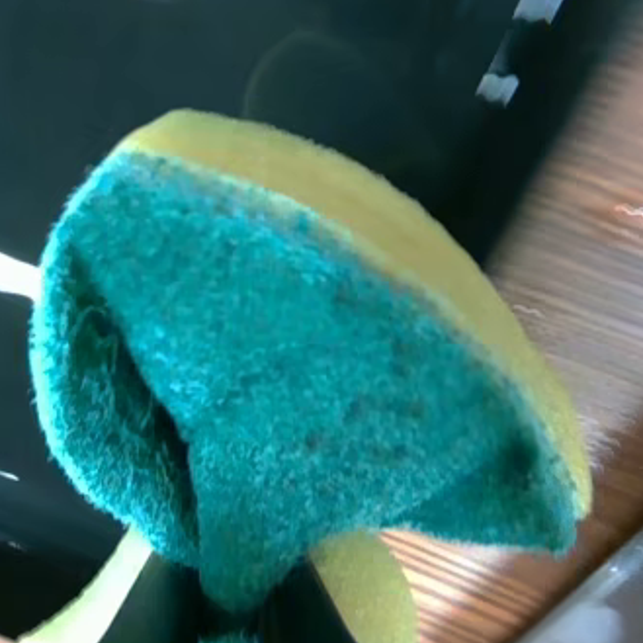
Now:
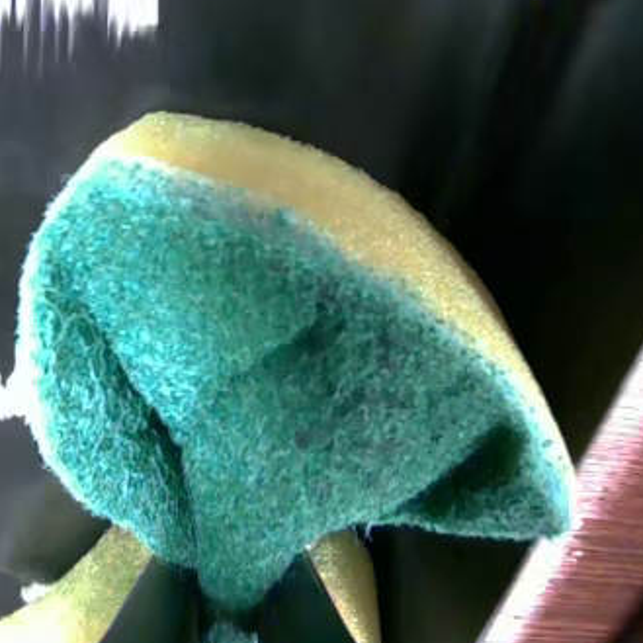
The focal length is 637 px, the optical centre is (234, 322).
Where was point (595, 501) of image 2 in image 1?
[625, 420]
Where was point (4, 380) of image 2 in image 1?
hidden
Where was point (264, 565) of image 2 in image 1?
moved
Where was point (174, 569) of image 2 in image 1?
on the gripper
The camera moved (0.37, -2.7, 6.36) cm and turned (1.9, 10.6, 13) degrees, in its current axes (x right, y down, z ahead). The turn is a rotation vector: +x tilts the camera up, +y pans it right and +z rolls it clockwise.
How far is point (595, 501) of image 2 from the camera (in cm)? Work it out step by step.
Match in image 1: (625, 420)
Lens distortion: small
Without the rotation = (625, 420) rotated by (-1.9, -10.6, -13) degrees = (492, 362)
Disparity in y = 362 - 501 = -139 px
Pixels from centre = 362 - 322 = 40 px
Depth = (focal length * move down - pixels from centre * move ahead) / disparity = (637 * (-2.7) - 40 * 6.36) / (-139) = (-1719.9 - 254.4) / (-139) = -1974.3 / (-139) = 14.2 cm
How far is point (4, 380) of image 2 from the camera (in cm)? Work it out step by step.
Match in image 1: hidden, so can't triangulate
Depth ~ 11.3 cm
